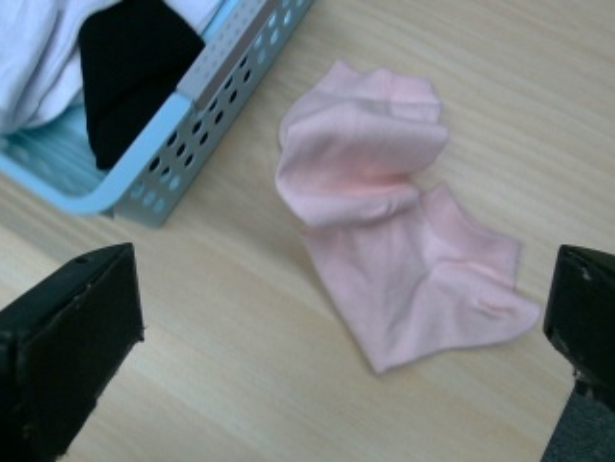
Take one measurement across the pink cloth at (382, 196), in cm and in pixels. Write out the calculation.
Actual size ≈ 18.0 cm
Edge pixels: (319, 82), (467, 347)
Size in the image = √((467 - 319)² + (347 - 82)²) = 304 px
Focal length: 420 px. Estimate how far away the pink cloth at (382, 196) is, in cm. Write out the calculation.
Distance = focal length · actual size / size in the image = 420 · 18.0 / 304 = 24.9 cm
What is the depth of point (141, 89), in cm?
24.2
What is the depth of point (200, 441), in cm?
22.8
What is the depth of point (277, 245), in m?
0.246
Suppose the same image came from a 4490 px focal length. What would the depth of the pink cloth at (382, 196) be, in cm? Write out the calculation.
Distance = focal length · actual size / size in the image = 4490 · 18.0 / 304 = 265.9 cm
